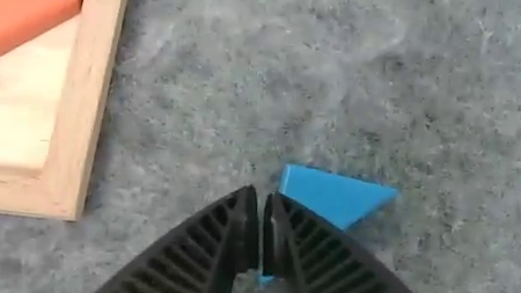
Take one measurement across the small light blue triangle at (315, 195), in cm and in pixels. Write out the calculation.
Physical span ≈ 2.8 cm
Opposite edges: (279, 187), (374, 210)
Span in the image = √((374 - 279)² + (210 - 187)²) = 98 px
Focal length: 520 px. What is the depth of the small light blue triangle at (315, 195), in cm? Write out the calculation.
Distance = focal length × physical span / span in the image = 520 × 2.8 / 98 = 14.9 cm
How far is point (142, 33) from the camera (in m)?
0.161
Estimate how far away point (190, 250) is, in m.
0.108
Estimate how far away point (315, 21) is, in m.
0.175
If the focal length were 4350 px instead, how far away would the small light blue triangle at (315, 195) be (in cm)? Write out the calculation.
Distance = focal length × physical span / span in the image = 4350 × 2.8 / 98 = 124.3 cm
